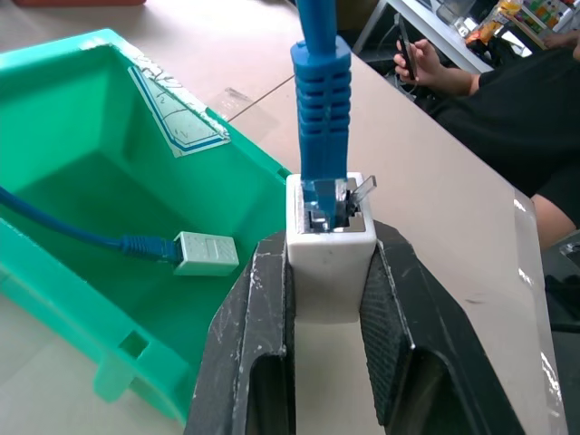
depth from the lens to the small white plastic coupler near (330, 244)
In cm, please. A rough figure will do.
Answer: 7 cm from the camera.
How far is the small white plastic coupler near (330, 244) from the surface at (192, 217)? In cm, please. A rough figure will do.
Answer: I get 18 cm.
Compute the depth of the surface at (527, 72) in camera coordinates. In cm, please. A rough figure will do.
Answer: The surface at (527, 72) sits about 81 cm away.
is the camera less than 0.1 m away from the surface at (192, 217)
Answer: Nope.
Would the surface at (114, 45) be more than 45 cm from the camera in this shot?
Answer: Nope.
